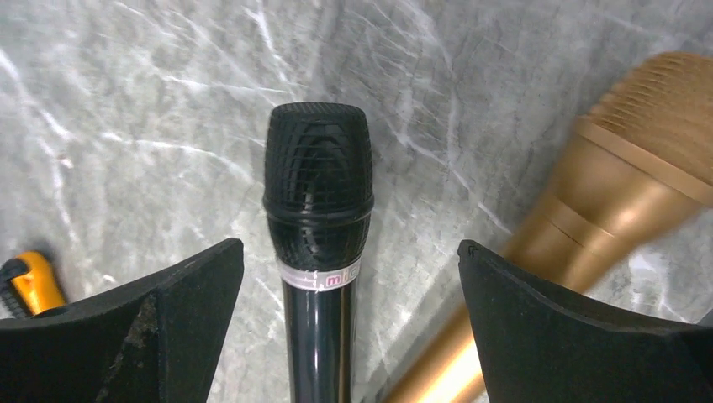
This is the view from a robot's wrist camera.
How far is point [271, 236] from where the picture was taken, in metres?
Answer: Around 0.143m.
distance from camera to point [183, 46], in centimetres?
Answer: Point [183, 46] sits about 16.6cm away.
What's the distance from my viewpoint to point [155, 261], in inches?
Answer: That's 8.2in.
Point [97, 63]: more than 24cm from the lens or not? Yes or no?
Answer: no
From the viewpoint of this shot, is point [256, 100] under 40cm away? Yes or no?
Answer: yes
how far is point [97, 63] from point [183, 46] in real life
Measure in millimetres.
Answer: About 49mm apart.
